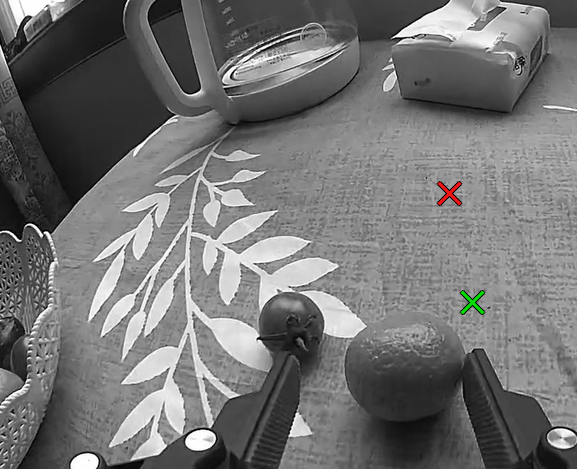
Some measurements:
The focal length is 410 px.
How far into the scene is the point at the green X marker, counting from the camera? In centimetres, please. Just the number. 15.1
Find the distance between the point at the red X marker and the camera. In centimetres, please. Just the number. 19.6
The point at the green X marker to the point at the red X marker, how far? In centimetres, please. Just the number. 6.7
